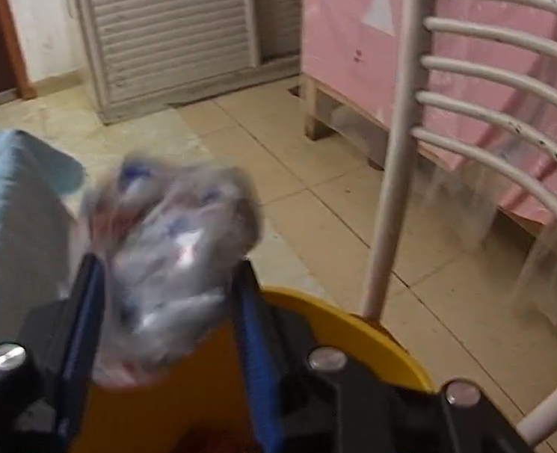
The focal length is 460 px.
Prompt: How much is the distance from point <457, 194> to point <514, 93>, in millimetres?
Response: Close to 311 mm.

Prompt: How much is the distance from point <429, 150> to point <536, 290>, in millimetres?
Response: Close to 473 mm.

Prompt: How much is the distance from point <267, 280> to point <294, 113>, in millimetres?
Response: Close to 918 mm.

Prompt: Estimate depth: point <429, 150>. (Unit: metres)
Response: Roughly 1.197 m.

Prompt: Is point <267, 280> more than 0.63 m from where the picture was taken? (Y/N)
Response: Y

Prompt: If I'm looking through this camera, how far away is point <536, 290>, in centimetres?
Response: Estimated at 95.7 cm.

